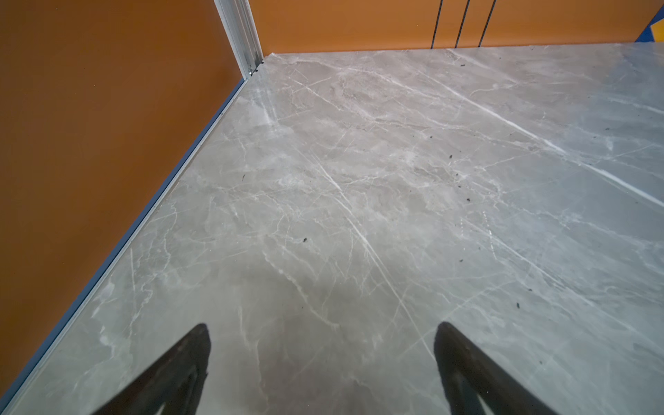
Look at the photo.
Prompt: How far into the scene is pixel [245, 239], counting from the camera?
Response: 21.2 cm

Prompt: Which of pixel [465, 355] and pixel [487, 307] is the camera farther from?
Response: Pixel [487, 307]

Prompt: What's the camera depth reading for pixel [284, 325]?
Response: 16.7 cm

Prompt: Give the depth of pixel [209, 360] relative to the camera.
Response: 16.0 cm

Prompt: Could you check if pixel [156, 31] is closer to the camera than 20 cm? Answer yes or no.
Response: No

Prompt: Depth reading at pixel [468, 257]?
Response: 17.8 cm

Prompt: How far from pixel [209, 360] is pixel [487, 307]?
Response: 19.2 cm

